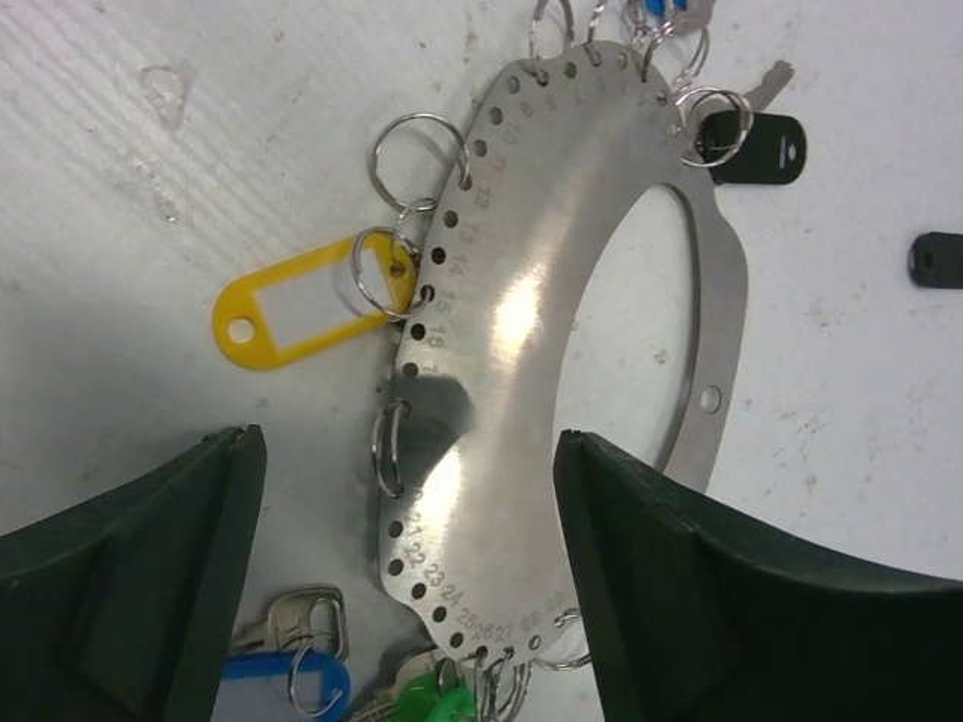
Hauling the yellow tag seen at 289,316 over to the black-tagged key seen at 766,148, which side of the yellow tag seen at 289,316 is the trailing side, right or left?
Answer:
left
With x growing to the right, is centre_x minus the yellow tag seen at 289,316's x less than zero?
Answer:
no
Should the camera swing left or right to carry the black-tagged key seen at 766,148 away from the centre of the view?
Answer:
left
